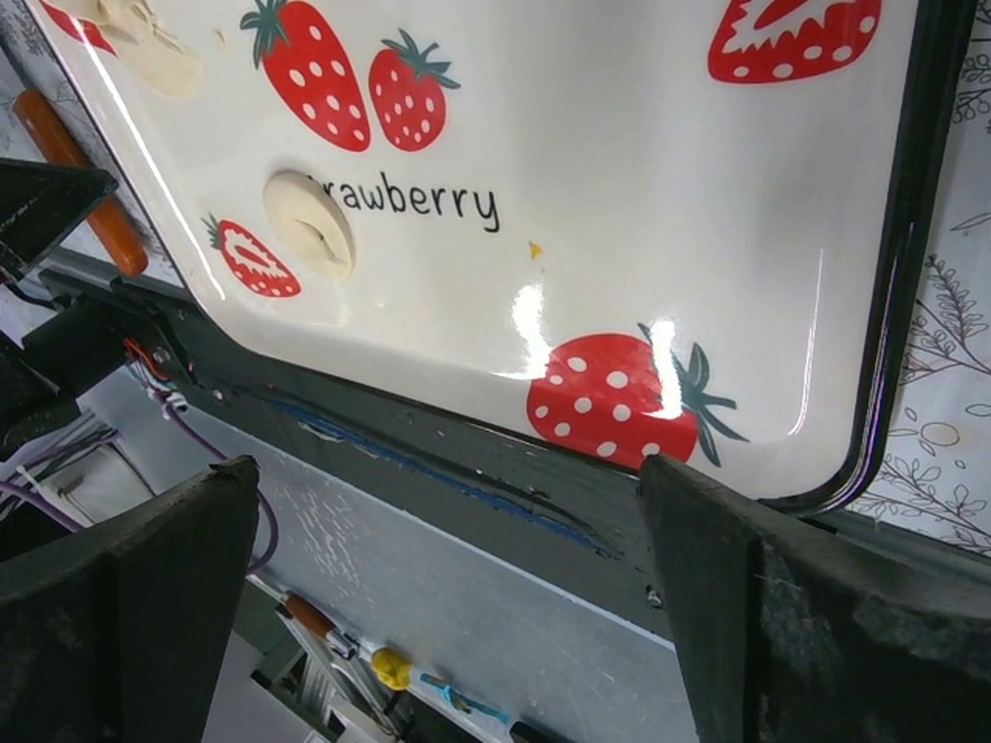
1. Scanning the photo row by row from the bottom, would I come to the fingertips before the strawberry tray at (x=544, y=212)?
Yes.
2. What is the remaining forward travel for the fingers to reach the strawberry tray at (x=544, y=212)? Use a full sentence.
The gripper's remaining advance to be level with the strawberry tray at (x=544, y=212) is 10.1 centimeters.
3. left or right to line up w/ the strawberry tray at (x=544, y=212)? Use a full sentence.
To line up with the strawberry tray at (x=544, y=212), the gripper must shift right.
